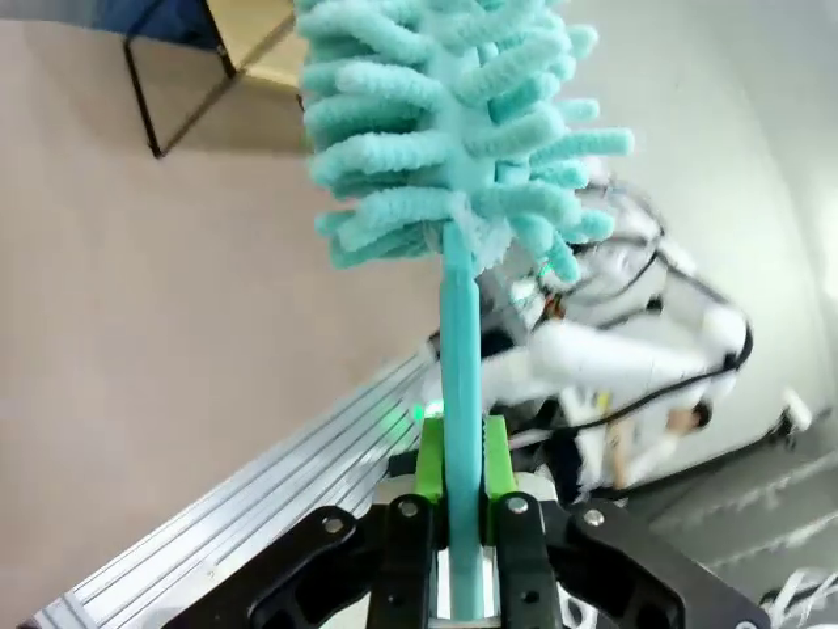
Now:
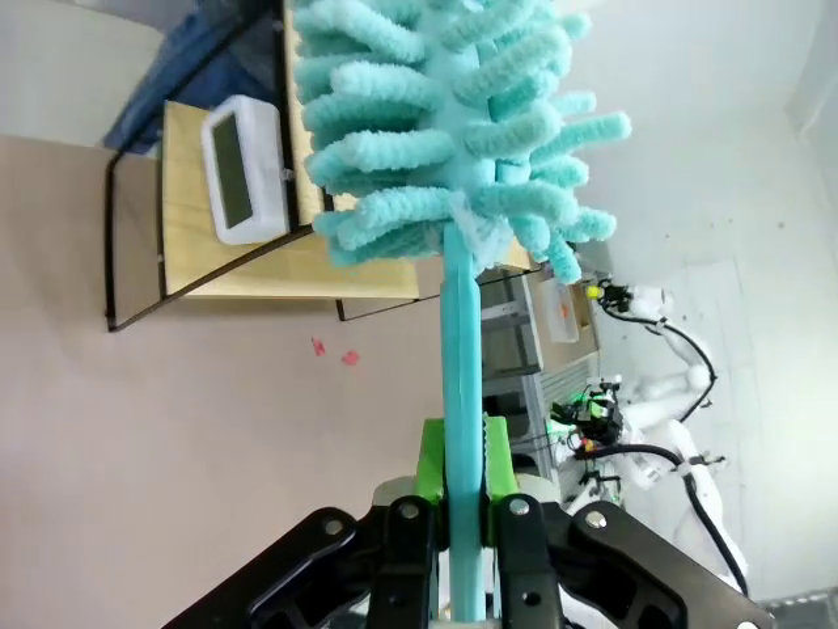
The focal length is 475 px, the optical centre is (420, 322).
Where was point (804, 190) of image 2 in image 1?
[690, 52]
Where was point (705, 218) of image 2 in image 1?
[601, 96]
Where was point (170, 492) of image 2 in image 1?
[235, 295]
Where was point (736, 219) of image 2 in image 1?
[631, 91]
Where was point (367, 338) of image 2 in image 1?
hidden
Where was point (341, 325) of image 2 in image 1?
hidden
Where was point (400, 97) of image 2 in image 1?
moved
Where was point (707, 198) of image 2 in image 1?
[600, 78]
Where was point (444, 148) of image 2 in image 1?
moved
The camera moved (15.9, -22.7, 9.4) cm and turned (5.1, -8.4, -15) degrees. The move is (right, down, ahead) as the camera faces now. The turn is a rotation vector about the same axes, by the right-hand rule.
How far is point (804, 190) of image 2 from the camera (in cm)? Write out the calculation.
In image 1: (690, 52)
Lens distortion: too large to triangulate
Depth by eye ≈ 237.8 cm
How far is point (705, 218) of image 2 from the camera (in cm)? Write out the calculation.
In image 1: (601, 96)
Lens distortion: too large to triangulate
Depth by eye ≈ 286.0 cm
